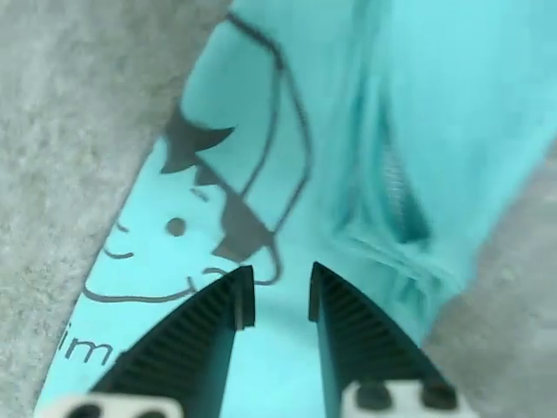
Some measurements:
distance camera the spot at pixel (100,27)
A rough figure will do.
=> 16 centimetres or so.
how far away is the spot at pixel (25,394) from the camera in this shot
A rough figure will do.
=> It's about 22 centimetres away.
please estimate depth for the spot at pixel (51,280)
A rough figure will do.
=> 19 centimetres or so.
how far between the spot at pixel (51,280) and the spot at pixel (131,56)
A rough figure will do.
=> I get 11 centimetres.
